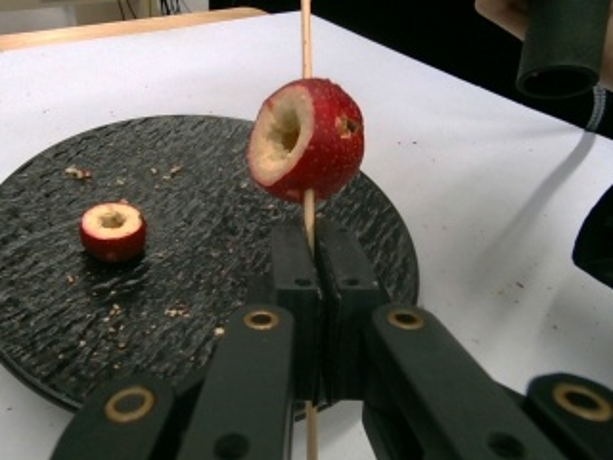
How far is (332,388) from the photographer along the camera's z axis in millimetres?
81

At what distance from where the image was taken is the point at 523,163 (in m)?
0.37

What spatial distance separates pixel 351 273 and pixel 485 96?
1.501 ft

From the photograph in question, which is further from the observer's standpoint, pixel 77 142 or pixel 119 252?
pixel 77 142

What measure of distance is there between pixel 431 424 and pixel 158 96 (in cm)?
33.9

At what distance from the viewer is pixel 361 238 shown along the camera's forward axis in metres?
0.23

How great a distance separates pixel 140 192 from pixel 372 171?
0.17 metres

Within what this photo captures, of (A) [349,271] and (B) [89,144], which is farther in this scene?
(B) [89,144]

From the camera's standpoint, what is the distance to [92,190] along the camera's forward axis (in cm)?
21.5

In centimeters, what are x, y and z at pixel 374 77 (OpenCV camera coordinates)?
(7.2, -16.4, 45.6)

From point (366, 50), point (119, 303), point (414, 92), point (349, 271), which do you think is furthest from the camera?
point (366, 50)

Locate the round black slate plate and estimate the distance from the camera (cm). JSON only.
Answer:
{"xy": [23, 317], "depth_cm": 14.7}

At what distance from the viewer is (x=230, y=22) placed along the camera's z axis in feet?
1.68

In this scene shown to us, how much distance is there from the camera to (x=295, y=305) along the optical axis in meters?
0.08

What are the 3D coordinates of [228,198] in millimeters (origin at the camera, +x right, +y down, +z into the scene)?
(-46, -18, 239)

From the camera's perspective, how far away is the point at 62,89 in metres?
0.31

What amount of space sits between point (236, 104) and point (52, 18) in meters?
1.83

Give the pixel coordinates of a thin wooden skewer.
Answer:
(309, 211)

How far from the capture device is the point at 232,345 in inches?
2.51
